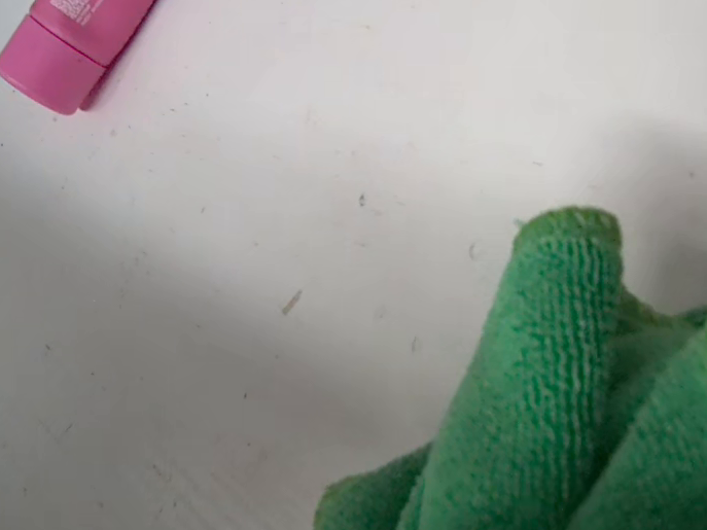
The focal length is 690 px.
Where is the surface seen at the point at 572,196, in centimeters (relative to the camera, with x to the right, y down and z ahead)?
(4.0, -1.2, 12.0)

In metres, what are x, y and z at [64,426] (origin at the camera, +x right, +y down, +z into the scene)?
(-0.082, 0.044, 0.220)

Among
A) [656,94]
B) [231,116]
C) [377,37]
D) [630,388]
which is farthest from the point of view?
[231,116]

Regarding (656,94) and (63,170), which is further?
(63,170)

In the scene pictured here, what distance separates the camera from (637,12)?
0.385 ft

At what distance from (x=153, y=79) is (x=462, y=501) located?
0.186 metres

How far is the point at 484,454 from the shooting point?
0.241ft

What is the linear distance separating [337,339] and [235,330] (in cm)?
3.5

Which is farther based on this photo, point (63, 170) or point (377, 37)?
point (63, 170)

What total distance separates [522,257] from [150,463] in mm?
137

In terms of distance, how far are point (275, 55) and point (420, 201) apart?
6.8 centimetres

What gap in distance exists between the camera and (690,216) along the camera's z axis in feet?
0.341

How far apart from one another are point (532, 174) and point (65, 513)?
16.3 centimetres

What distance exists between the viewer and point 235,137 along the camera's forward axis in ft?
0.634

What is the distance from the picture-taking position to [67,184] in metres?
0.251

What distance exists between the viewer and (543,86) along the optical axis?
0.128 meters

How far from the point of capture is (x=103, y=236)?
0.228 meters

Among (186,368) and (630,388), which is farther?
(186,368)

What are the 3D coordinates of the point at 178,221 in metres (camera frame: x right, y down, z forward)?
(-0.046, -0.011, 0.202)

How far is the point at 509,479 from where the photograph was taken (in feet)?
0.234

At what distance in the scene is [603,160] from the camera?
0.383 ft

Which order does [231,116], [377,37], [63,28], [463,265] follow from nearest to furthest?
[463,265], [377,37], [231,116], [63,28]

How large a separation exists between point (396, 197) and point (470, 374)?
0.237 feet
